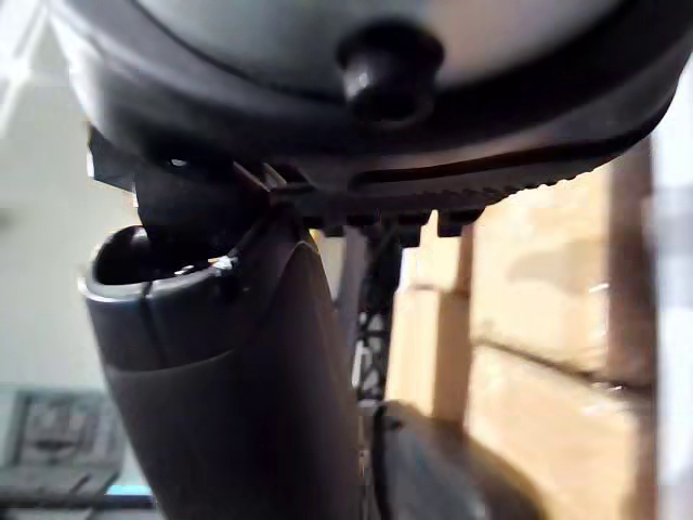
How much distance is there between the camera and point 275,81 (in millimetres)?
49

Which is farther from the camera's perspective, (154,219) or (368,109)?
(154,219)

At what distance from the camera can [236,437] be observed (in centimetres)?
6.1

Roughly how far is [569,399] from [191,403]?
0.692 ft

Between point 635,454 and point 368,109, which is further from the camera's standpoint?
point 635,454

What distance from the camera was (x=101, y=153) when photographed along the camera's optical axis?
6.9 centimetres

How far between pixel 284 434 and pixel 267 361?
0.055 ft

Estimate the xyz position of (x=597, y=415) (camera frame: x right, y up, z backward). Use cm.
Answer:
(13.0, -8.1, -17.5)

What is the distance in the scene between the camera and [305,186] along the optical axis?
0.074 m

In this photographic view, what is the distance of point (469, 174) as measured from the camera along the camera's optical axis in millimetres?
66

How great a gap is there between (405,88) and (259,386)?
0.055 m

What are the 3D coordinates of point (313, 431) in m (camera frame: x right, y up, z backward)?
(-0.009, -0.037, -0.072)

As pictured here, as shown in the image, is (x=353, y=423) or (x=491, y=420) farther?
(x=491, y=420)

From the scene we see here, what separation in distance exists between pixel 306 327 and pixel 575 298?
0.193 m

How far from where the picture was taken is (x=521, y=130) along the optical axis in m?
0.053

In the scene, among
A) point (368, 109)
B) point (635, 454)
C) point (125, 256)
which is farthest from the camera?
point (635, 454)

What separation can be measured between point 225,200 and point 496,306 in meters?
0.242

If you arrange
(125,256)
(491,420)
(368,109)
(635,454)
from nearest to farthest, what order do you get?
(368,109), (125,256), (635,454), (491,420)

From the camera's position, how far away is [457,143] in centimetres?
5.5

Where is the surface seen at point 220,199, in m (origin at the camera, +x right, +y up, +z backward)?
(-0.027, 0.013, -0.067)

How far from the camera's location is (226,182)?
6.5 centimetres

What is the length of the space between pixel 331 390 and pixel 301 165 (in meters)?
0.051

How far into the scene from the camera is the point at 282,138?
5.5 centimetres
